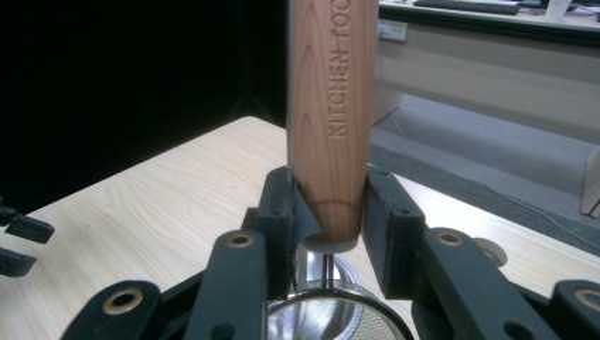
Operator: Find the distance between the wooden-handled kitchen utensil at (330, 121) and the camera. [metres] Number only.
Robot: 0.089
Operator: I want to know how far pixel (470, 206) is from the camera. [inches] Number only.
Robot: 18.5
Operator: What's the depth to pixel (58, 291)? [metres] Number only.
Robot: 0.358
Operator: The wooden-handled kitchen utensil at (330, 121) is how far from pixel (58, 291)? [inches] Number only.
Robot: 16.8
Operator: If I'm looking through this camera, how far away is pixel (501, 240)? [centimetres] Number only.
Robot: 41.7
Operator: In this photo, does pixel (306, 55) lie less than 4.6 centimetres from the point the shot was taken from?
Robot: no
